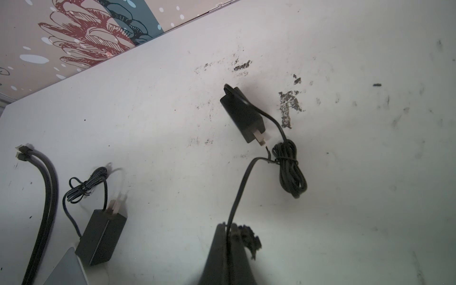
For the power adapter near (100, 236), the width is 0.041m.
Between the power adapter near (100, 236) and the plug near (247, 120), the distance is 0.213m.
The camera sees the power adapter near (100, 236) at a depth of 0.188m.
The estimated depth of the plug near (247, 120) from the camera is 0.163m.
